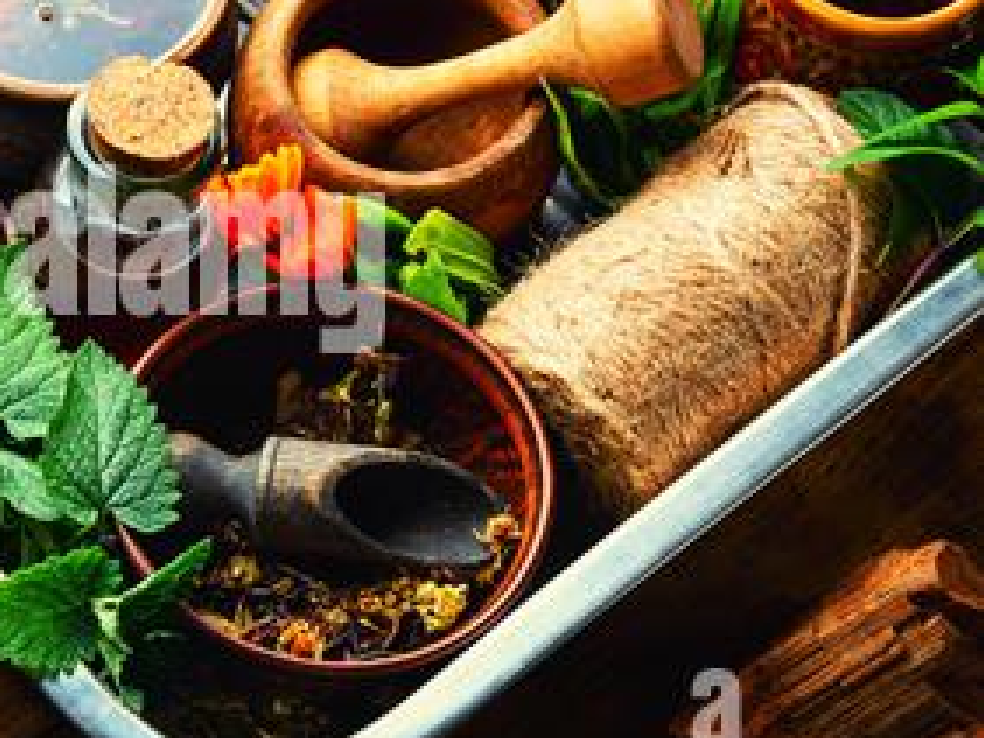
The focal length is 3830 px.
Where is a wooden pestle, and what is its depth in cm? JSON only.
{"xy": [569, 47], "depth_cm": 93.6}
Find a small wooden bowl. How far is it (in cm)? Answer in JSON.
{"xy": [439, 386], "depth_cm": 96.7}
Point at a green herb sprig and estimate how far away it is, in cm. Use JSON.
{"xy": [5, 459], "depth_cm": 93.3}
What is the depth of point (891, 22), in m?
0.958
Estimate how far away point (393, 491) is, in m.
0.946
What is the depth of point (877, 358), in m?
0.943
